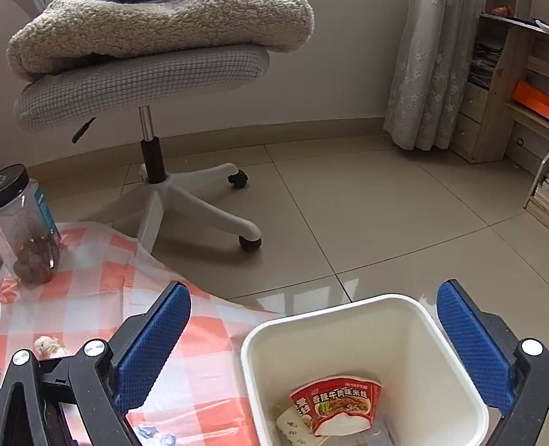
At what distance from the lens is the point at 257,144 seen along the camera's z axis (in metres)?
1.291

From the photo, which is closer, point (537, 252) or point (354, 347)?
point (354, 347)

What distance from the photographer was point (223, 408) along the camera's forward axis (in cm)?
25.6

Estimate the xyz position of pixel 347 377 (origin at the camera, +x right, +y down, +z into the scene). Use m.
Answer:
(0.110, 0.253, 0.439)

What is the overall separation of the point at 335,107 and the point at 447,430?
129.4 centimetres

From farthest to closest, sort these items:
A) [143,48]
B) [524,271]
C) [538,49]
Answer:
[538,49]
[524,271]
[143,48]

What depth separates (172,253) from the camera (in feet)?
2.577

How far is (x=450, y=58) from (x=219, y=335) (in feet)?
4.005

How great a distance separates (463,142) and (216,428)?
57.31 inches

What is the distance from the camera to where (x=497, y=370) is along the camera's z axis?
0.059 m

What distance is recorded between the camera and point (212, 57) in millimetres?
409

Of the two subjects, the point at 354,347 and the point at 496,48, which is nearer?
the point at 354,347

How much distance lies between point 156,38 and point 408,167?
42.34 inches

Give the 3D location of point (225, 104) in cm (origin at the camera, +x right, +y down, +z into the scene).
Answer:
(-21.0, -47.6, 116.6)

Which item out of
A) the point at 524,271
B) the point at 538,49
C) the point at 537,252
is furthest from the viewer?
the point at 538,49

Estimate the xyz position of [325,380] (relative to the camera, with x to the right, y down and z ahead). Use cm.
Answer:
(7.4, 25.3, 43.6)

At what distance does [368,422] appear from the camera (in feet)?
1.217

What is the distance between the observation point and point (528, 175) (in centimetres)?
113.7

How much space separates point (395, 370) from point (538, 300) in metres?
0.577

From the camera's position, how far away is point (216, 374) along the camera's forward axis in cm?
28.8

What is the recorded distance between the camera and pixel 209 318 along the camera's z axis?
0.354 meters

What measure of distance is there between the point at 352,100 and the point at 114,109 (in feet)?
3.766

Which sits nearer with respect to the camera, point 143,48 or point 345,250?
point 143,48
